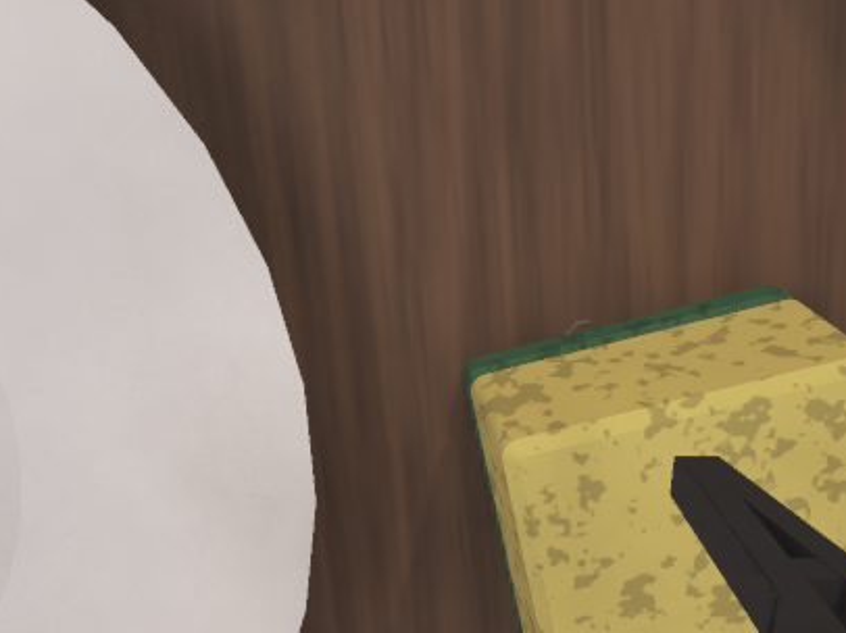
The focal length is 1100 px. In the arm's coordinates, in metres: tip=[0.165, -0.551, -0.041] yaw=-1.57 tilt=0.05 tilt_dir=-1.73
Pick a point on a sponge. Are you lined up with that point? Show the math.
Sponge: pixel (649, 404)
Going straight down, the gripper lands at: (276, 341)
Gap right in the image: about 0.055 m
Gap up in the image: about -0.007 m
Image right, in the arm's axes = (cos(yaw), sin(yaw)) = (cos(-1.57), sin(-1.57)) = (0.001, -1.000)
Image up, in the arm's axes = (-sin(yaw), cos(yaw)) = (1.000, 0.001)
Move = gap right * image right + gap up * image up = 0.055 * (0.001, -1.000) + (-0.007) * (1.000, 0.001) = (-0.007, -0.055) m
Target = tip + move = (0.165, -0.551) + (-0.007, -0.055) = (0.158, -0.606) m
Length of the move = sqrt((-0.007)^2 + (-0.055)^2) = 0.055 m
Lined up (within 0.02 m)? 0.055 >= 0.02, so no
